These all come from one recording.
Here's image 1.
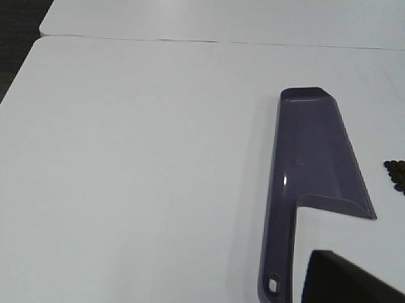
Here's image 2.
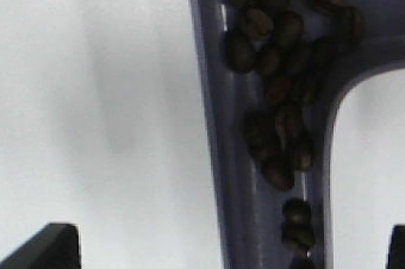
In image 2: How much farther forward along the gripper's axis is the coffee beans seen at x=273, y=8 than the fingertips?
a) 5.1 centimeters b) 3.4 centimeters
a
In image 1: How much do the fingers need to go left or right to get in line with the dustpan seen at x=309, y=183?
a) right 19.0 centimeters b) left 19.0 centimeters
a
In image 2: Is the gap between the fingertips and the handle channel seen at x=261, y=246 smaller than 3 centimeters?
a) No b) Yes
a
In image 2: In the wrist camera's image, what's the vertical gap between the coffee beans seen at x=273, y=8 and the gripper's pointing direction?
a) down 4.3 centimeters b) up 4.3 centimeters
b
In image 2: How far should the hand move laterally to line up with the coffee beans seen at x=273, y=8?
Right 1.1 centimeters
